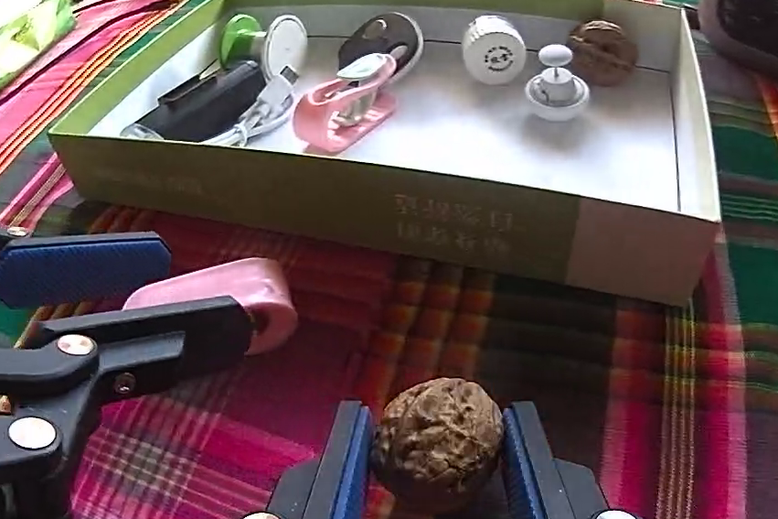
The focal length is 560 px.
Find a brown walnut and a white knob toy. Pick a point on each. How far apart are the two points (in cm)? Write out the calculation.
Brown walnut: pixel (437, 444), depth: about 10.6 cm
White knob toy: pixel (556, 94), depth: about 20.5 cm
Offset in the image plane: about 11.3 cm
Depth offset = 20.5 - 10.6 = 9.9 cm
Straight-line distance = sqrt(offset in the image plane^2 + depth offset^2) = sqrt(11.3^2 + 9.9^2) = 15.0 cm
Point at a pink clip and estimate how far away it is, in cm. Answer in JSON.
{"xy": [339, 113], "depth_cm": 20.5}
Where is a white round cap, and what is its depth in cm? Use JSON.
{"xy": [495, 50], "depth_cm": 22.2}
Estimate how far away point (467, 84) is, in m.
0.238
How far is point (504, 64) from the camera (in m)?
0.227
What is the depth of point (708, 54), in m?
0.257
